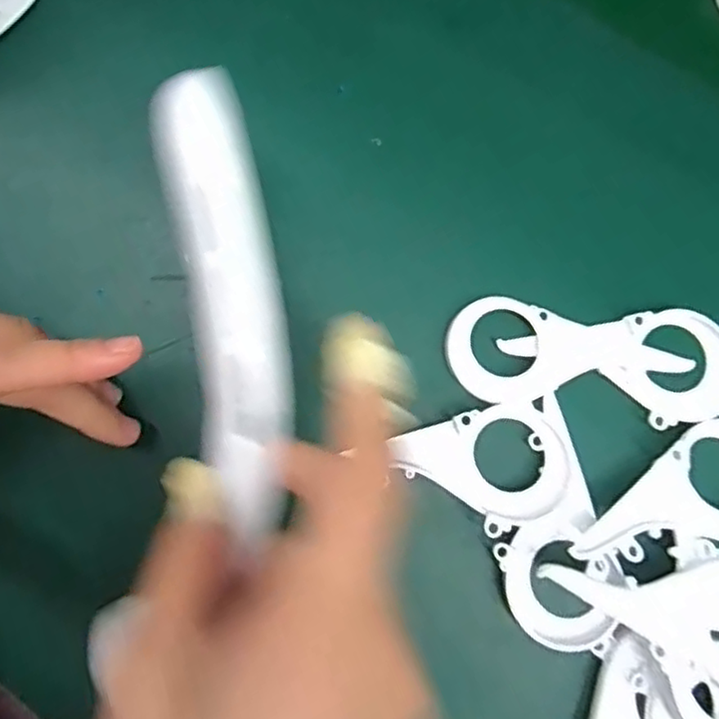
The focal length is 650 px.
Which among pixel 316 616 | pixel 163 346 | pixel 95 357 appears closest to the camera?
pixel 316 616

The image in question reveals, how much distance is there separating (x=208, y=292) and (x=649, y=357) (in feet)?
0.624

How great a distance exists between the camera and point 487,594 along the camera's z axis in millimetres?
295

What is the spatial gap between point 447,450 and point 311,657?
12.7cm

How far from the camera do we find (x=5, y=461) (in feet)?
0.960

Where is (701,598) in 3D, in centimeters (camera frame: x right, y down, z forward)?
(12.3, 8.1, 29.0)

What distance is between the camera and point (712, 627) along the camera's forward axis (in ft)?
0.957

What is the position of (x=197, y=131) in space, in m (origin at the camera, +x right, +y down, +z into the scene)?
(-0.057, -0.080, 0.209)

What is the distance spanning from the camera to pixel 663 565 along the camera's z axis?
28.8 centimetres

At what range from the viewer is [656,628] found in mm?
282

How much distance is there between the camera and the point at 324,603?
0.179m

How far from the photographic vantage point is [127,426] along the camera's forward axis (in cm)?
26.0

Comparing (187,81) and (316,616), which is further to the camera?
(187,81)

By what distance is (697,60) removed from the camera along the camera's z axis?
12.75 inches

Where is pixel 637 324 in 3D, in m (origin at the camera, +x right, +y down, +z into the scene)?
(0.115, -0.021, 0.299)

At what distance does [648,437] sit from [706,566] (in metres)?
0.048

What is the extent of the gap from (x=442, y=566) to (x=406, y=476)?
0.121ft

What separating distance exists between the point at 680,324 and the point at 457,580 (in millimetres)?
142

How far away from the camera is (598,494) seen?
0.294 metres

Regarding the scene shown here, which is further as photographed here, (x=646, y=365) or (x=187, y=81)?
(x=646, y=365)

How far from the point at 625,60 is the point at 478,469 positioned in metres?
0.211

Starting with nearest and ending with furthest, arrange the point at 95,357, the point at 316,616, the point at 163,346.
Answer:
the point at 316,616, the point at 95,357, the point at 163,346
